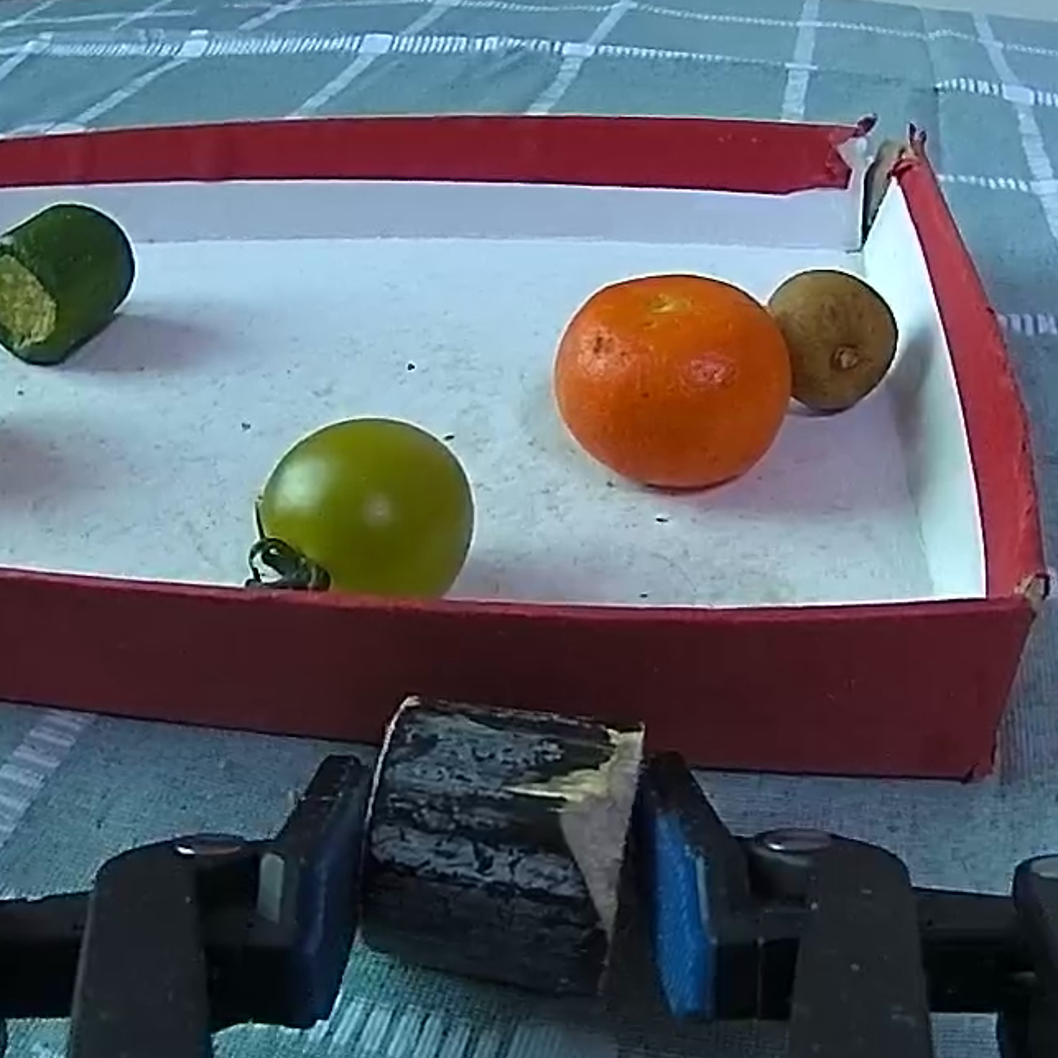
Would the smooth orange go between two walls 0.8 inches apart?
No.

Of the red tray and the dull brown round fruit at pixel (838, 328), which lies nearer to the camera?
The red tray.

